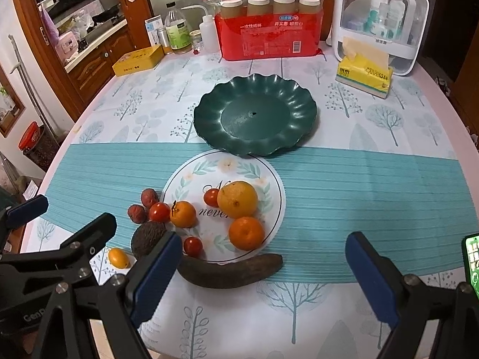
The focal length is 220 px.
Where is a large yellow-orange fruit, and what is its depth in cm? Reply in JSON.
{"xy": [237, 196], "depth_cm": 28.0}
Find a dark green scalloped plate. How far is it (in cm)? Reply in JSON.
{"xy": [254, 115], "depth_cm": 42.5}
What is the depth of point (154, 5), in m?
0.57
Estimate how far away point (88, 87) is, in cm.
108.4
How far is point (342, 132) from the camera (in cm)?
39.8
